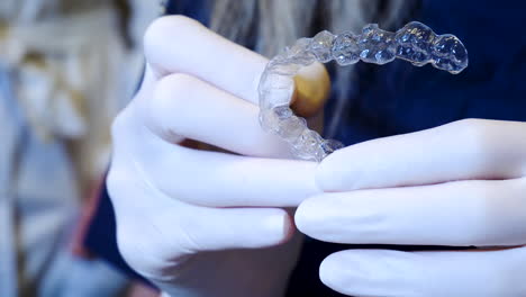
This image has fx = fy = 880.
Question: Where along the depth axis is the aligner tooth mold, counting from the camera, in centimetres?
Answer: Roughly 23.4cm from the viewpoint.

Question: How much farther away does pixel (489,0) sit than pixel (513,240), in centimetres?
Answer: Pixel (489,0) sits 6.6cm further back.

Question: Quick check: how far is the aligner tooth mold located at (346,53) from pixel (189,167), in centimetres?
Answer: Roughly 6.3cm in a straight line.

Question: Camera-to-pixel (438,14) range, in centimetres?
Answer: Somewhere near 27.3cm.

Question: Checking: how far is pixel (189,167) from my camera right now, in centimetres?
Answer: Somewhere near 26.5cm.

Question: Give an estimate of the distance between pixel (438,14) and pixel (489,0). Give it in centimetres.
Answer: Roughly 2.1cm in a straight line.

